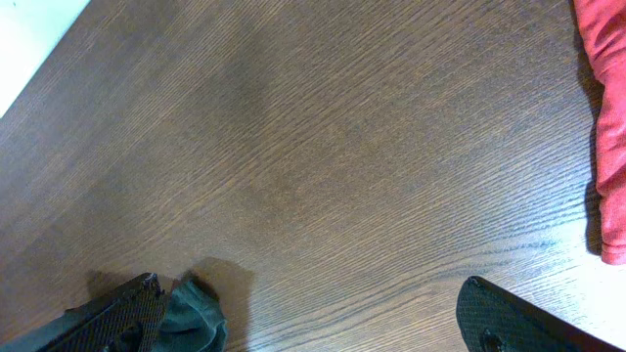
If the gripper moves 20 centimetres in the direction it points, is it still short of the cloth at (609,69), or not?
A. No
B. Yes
A
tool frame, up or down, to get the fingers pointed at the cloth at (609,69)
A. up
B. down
A
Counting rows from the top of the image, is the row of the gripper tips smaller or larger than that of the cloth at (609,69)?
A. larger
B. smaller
A
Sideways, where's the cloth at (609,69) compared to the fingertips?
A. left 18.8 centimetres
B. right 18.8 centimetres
B
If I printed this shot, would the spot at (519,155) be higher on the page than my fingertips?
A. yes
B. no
A
